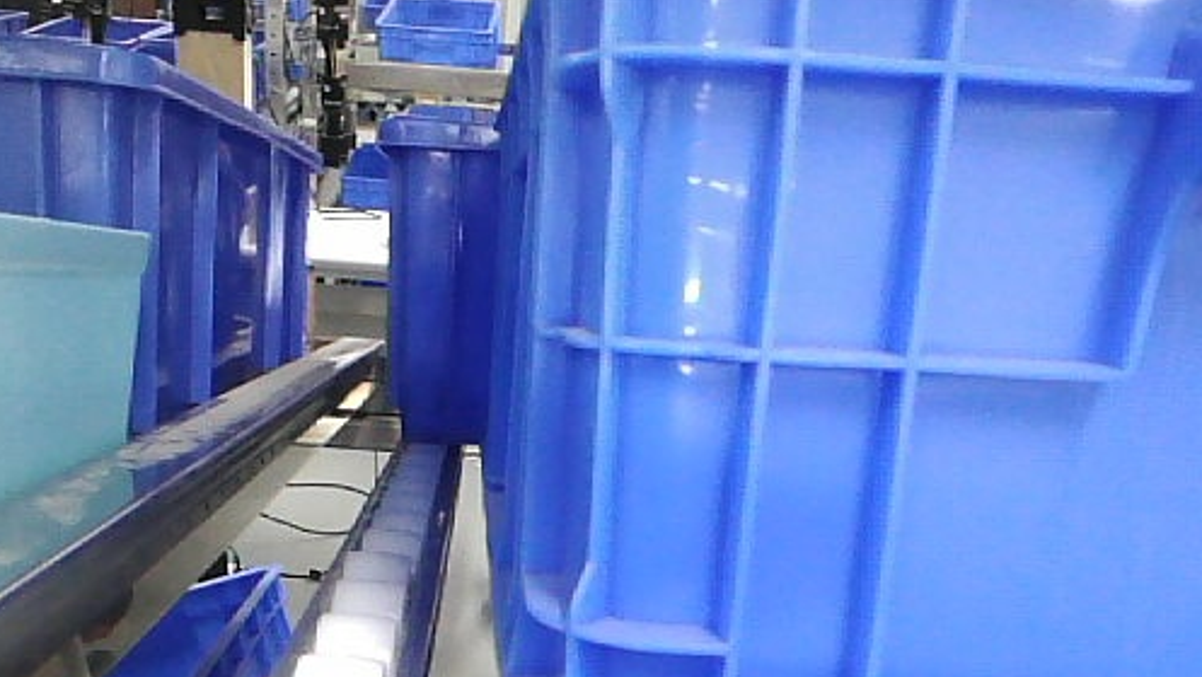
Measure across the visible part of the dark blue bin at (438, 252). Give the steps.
Actual size: about 16.8 cm
Endpoints: (438, 122), (438, 441)
Apparent size = 441 - 122 = 319 px
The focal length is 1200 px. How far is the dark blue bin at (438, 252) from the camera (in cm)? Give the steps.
Depth = focal length * actual size / apparent size = 1200 * 16.8 / 319 = 63.2 cm
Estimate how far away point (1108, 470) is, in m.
0.24
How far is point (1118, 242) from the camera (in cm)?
22.7
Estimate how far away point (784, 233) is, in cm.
22.3
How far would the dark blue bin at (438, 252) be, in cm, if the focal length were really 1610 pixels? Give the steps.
Depth = focal length * actual size / apparent size = 1610 * 16.8 / 319 = 84.8 cm
